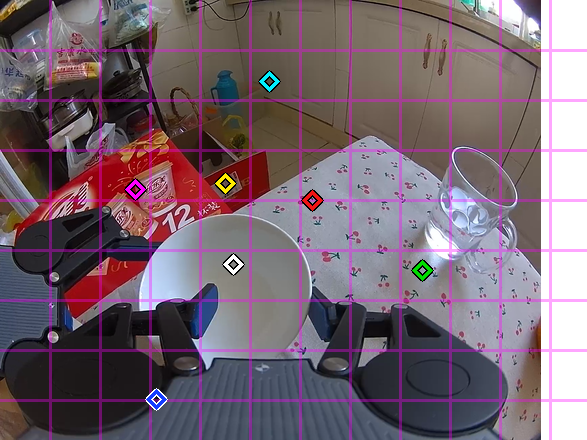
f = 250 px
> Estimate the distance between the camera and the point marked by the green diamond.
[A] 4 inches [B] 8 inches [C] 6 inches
B
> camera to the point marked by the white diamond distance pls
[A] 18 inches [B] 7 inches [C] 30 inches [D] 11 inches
B
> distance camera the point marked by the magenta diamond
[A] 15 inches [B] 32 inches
A
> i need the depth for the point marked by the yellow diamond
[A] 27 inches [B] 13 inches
A
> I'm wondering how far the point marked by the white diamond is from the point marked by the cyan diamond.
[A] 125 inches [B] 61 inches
B
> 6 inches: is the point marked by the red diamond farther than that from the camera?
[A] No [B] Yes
B
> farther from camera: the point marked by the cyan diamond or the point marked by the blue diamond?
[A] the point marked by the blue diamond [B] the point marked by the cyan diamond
B
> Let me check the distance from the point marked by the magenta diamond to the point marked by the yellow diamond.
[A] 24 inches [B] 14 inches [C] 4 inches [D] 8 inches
B
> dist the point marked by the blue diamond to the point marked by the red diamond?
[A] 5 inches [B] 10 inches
B
